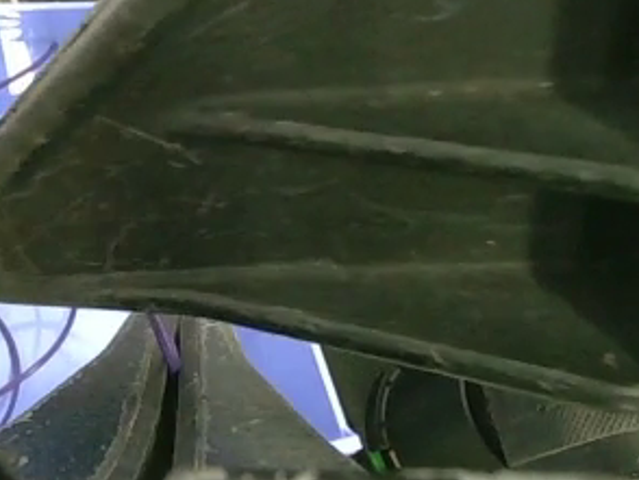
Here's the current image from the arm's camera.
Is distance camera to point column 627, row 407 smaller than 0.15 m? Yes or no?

Yes

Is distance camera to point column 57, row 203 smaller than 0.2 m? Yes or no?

Yes

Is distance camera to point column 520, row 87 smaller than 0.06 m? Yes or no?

No

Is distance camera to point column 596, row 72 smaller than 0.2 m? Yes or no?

Yes

